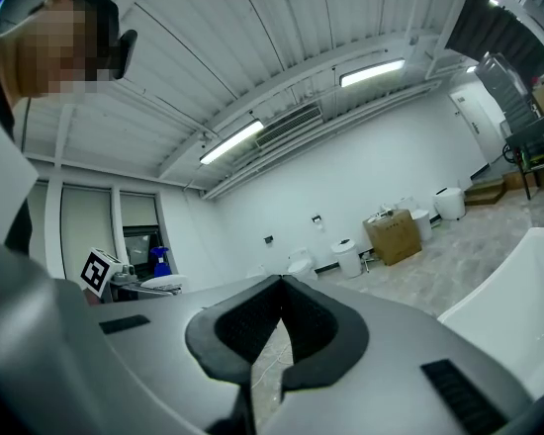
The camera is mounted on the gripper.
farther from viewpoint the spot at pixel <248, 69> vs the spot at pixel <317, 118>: The spot at pixel <317, 118>
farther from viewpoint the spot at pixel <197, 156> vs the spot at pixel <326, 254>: The spot at pixel <326, 254>
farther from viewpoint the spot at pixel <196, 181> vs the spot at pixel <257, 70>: The spot at pixel <196, 181>
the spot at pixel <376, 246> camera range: 2.22 m
